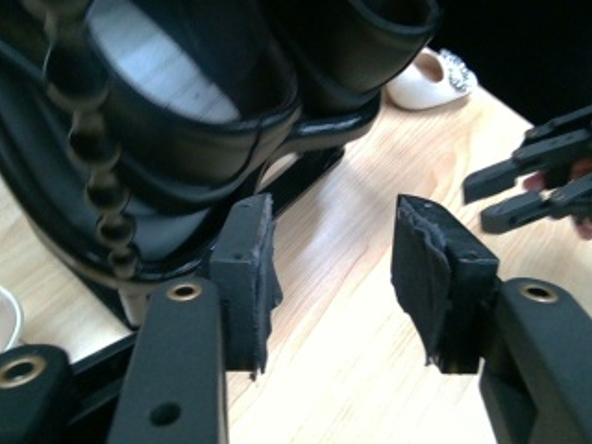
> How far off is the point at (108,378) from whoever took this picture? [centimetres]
Around 6.8 cm.
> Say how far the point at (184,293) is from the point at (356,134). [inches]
Close to 10.2 in.
